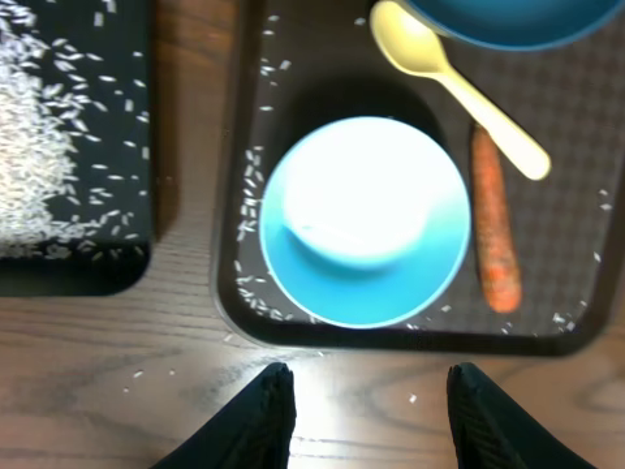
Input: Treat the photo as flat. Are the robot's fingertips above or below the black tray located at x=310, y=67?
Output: The robot's fingertips appear below the black tray located at x=310, y=67 in the photo.
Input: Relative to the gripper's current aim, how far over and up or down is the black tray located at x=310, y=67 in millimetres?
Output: 35mm to the left and 51mm up, then it's aligned.
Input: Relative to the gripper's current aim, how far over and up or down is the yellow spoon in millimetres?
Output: 26mm to the right and 64mm up, then it's aligned.
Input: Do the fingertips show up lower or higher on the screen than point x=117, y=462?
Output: The fingertips are higher in the photo.
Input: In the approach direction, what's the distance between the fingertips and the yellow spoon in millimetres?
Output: 214mm in the pointing direction.
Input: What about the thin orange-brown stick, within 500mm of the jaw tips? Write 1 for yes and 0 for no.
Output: 1
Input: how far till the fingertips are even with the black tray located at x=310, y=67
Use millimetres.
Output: The black tray located at x=310, y=67 is 206mm ahead.
